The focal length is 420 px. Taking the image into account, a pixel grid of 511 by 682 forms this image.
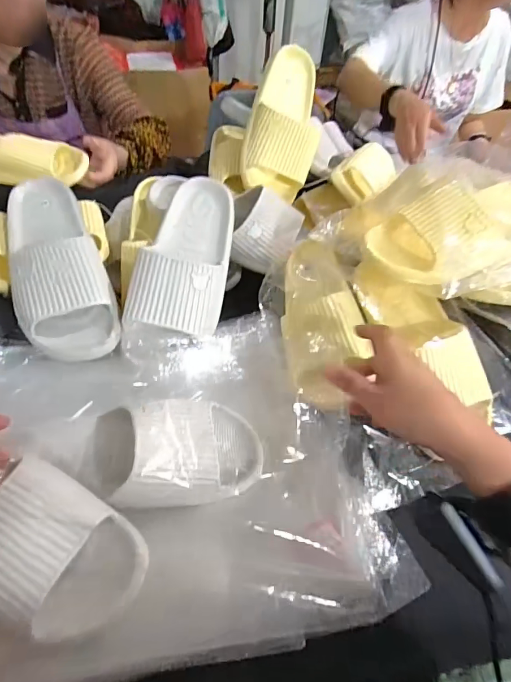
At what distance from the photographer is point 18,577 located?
300 mm

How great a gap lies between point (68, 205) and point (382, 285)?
1.394ft

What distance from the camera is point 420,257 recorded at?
1.441 ft

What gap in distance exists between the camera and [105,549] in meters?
0.34

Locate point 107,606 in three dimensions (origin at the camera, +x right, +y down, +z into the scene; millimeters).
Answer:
(-118, 211, 334)

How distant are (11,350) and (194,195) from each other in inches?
11.74

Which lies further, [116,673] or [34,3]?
[34,3]

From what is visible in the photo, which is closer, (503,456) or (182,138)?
(503,456)

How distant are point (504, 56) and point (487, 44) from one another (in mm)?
85

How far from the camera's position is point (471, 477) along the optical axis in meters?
0.30

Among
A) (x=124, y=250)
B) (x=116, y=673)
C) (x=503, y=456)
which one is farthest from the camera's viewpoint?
(x=124, y=250)

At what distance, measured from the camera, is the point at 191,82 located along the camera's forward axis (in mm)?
2035

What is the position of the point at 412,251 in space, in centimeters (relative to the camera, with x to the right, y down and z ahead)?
(16.8, -9.6, 44.6)

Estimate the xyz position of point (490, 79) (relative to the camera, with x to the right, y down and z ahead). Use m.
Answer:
(0.654, -0.729, 1.162)

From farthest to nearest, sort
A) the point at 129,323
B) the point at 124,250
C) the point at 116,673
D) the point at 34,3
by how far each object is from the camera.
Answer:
the point at 34,3 → the point at 124,250 → the point at 129,323 → the point at 116,673

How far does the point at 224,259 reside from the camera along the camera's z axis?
55.0 cm

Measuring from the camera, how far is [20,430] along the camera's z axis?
1.322 feet

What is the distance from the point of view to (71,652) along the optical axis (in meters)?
0.31

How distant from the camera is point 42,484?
1.058 feet

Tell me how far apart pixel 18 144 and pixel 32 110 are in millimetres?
367

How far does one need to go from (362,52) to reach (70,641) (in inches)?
47.39

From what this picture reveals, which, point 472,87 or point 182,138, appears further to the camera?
point 182,138

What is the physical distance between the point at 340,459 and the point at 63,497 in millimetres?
251
